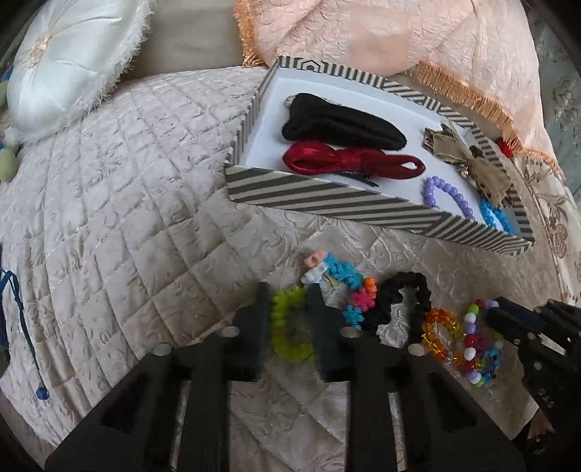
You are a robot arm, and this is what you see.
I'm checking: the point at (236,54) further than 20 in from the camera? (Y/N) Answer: N.
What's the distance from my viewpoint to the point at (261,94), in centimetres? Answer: About 17.9 cm.
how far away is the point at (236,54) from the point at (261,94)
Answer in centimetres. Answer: About 24.5 cm.
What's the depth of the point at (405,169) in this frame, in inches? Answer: About 5.8 in.
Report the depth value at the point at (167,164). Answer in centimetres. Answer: About 16.6 cm.
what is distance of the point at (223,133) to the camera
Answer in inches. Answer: About 7.4 in.
